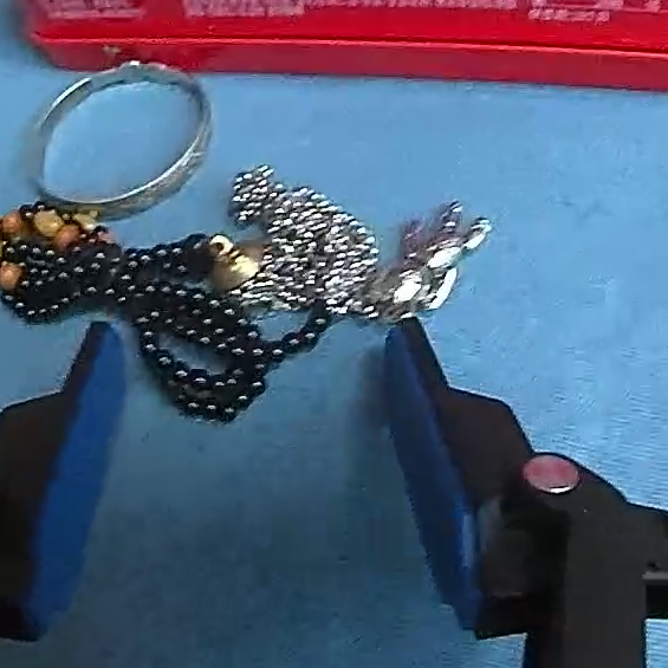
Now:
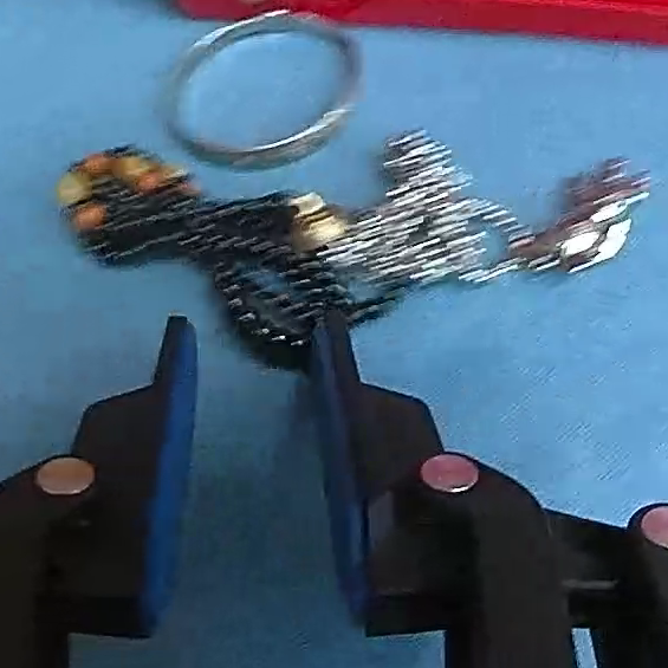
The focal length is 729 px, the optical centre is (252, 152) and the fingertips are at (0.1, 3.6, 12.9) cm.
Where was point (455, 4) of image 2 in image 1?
[301, 49]
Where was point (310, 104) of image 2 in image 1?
[162, 153]
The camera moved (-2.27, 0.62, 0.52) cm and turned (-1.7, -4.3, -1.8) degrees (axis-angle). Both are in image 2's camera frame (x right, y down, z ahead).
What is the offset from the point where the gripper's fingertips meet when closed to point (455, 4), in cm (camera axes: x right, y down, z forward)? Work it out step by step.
In image 1: (301, 49)
Lens distortion: too large to triangulate
Depth by eye ≈ 16.8 cm
Right of the camera ≈ 4.9 cm
Down from the camera ≈ -3.6 cm
Offset = (right, down, depth) − fingertips = (4.9, -3.6, 16.8) − (0.1, 3.6, 12.9) = (4.8, -7.2, 3.9) cm
Between the fingers? no
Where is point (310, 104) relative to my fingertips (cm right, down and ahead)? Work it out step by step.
In image 1: (162, 153)
Lens distortion: small
With the camera's turn undone = (162, 153) rotated by (1.7, 4.3, 1.8) degrees = (217, 129)
Shift in x = 217 − 310 = -93 px
Pixels from centre = 217 − 252 = -35 px
Depth = (focal length × move right − pixels from centre × move ahead) / shift = (729 × (-2.27) − (-35) × 0.52) / (-93) = (-1654.83 − (-18.2)) / (-93) = -1636.63 / (-93) = 17.6 cm
Right of the camera = (x − centre x) × depth / focal length = (310 − 252) × 17.6 / 729 = 1.4 cm
Down from the camera = (y − centre y) × depth / focal length = (104 − 152) × 17.6 / 729 = -1.2 cm
Offset = (right, down, depth) − fingertips = (1.4, -1.2, 17.6) − (0.1, 3.6, 12.9) = (1.3, -4.8, 4.7) cm
Between the fingers? no
